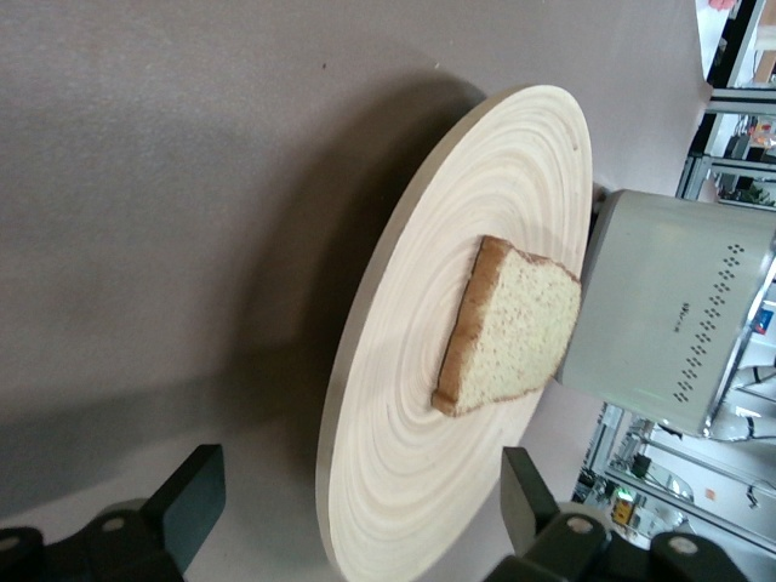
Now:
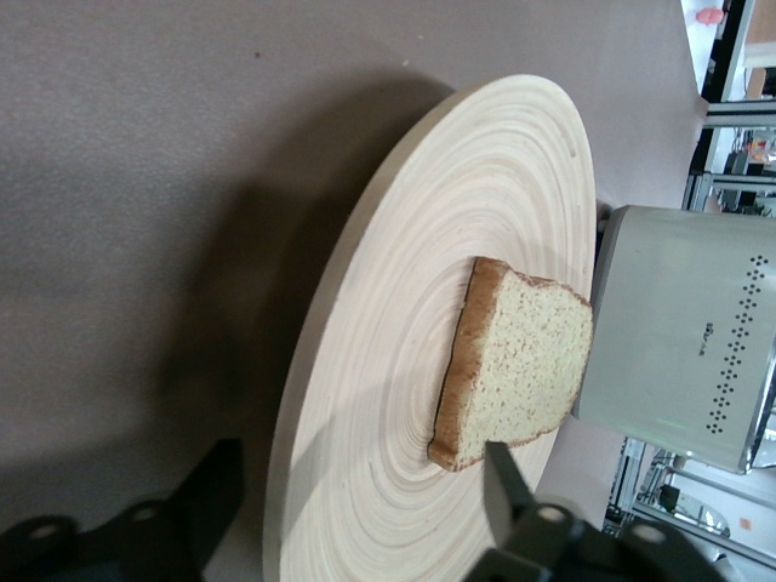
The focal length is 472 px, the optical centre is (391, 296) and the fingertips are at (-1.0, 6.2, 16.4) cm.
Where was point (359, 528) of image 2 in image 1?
[377, 457]
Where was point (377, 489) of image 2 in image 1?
[391, 426]
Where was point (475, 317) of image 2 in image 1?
[480, 287]
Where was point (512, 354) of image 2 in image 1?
[508, 321]
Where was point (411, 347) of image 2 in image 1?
[425, 310]
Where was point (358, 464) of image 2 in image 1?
[378, 404]
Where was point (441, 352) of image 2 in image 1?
[449, 315]
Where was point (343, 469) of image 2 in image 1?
[368, 406]
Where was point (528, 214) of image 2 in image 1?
[531, 198]
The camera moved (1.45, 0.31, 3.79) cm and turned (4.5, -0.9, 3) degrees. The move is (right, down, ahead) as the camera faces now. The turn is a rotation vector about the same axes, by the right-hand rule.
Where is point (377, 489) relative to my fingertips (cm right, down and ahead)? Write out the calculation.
Same point in image 1: (391, 426)
Lens distortion: small
Without the rotation = (391, 426) rotated by (-4.5, 0.9, -3) degrees = (406, 466)
Parallax in x = 406 − 377 = 29 px
Pixels from centre = 406 − 391 = 15 px
Depth = (focal length × move right − pixels from centre × move ahead) / parallax = (472 × 1.45 − 15 × 3.79) / 29 = (684.4 − 56.85) / 29 = 627.55 / 29 = 21.6 cm
Right of the camera = (x − centre x) × depth / focal length = (377 − 391) × 21.6 / 472 = -0.6 cm
Down from the camera = (y − centre y) × depth / focal length = (489 − 296) × 21.6 / 472 = 8.8 cm
Offset = (right, down, depth) − fingertips = (-0.6, 8.8, 21.6) − (-1.0, 6.2, 16.4) = (0.4, 2.6, 5.2) cm
Between the fingers? no
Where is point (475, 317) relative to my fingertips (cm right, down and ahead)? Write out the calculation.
Same point in image 1: (480, 287)
Lens distortion: small
Without the rotation = (480, 287) rotated by (-4.5, 0.9, -3) degrees = (488, 319)
Parallax in x = 488 − 475 = 13 px
Pixels from centre = 488 − 391 = 97 px
Depth = (focal length × move right − pixels from centre × move ahead) / parallax = (472 × 1.45 − 97 × 3.79) / 13 = (684.4 − 367.63) / 13 = 316.77 / 13 = 24.4 cm
Right of the camera = (x − centre x) × depth / focal length = (475 − 391) × 24.4 / 472 = 4.3 cm
Down from the camera = (y − centre y) × depth / focal length = (317 − 296) × 24.4 / 472 = 1.1 cm
Offset = (right, down, depth) − fingertips = (4.3, 1.1, 24.4) − (-1.0, 6.2, 16.4) = (5.3, -5.1, 8.0) cm
Between the fingers? no
